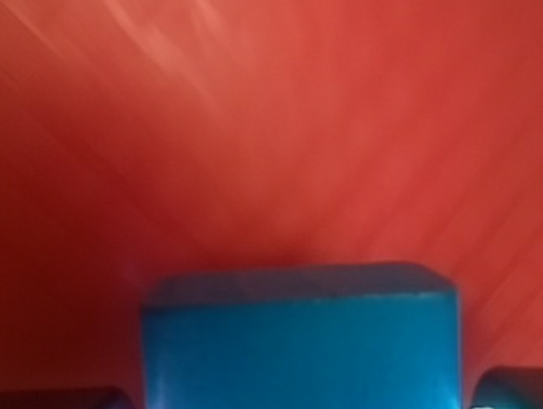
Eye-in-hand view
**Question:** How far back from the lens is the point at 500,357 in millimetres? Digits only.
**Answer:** 101

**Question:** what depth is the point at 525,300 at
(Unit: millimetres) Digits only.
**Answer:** 101

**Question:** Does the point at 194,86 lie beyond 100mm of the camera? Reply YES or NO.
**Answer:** NO

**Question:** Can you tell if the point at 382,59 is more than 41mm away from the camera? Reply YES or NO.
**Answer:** YES

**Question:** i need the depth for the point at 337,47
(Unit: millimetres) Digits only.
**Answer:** 85

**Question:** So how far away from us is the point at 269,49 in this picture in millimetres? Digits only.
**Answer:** 83

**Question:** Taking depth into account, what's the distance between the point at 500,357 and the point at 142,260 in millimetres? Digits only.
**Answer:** 68

